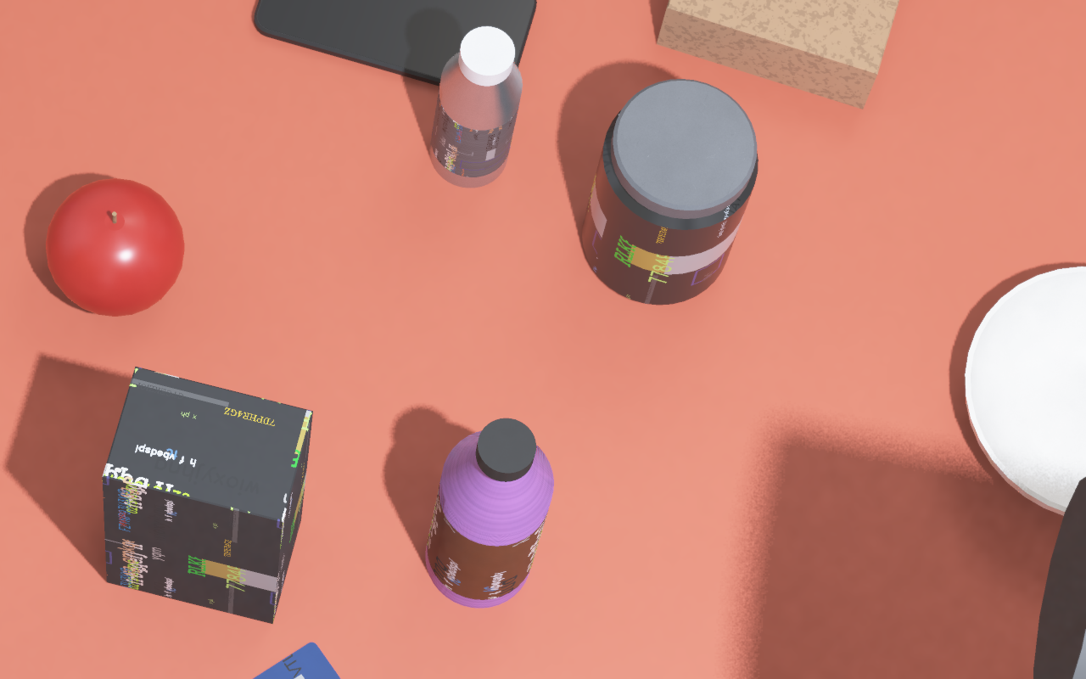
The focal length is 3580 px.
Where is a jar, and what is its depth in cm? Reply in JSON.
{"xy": [669, 192], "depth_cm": 193.5}
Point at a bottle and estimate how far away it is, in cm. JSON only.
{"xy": [489, 514], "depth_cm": 185.0}
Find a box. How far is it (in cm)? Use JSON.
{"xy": [204, 494], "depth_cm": 180.3}
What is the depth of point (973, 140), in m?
2.113
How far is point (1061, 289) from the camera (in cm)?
204.1
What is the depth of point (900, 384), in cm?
204.9
